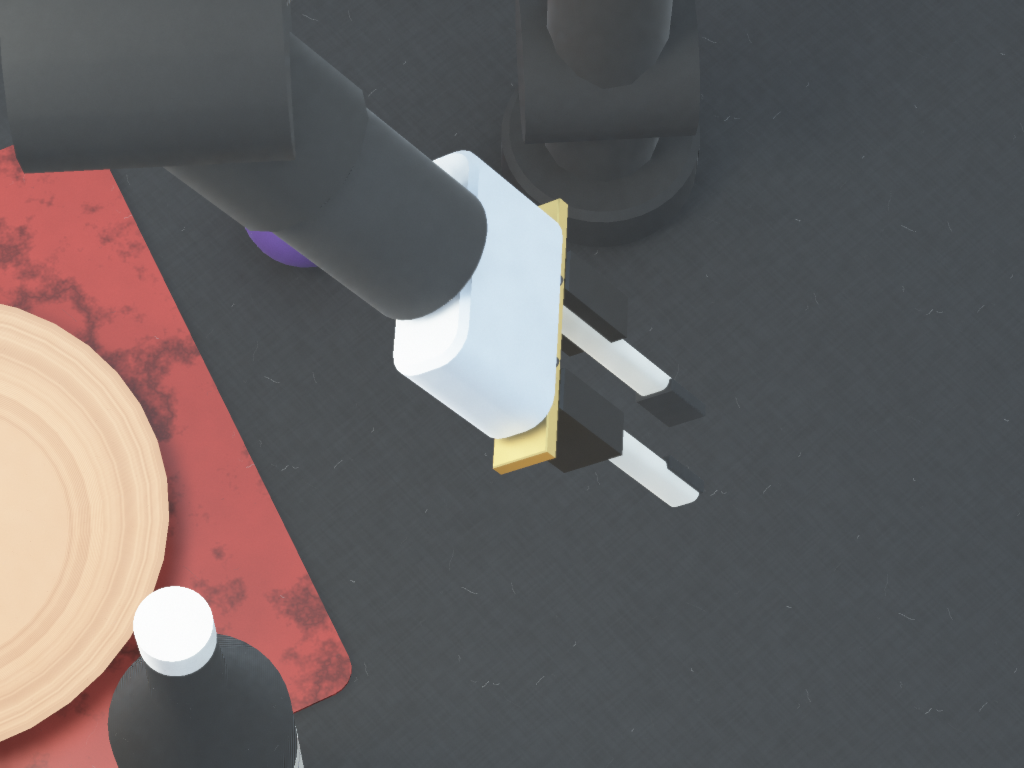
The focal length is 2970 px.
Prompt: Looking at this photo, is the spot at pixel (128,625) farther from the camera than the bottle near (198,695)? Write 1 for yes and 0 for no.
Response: 1

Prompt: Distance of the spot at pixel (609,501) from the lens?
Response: Approx. 4.8 ft.

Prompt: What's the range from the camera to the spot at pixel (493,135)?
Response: Approx. 5.1 ft.

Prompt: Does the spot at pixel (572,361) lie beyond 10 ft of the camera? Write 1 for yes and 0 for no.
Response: 0

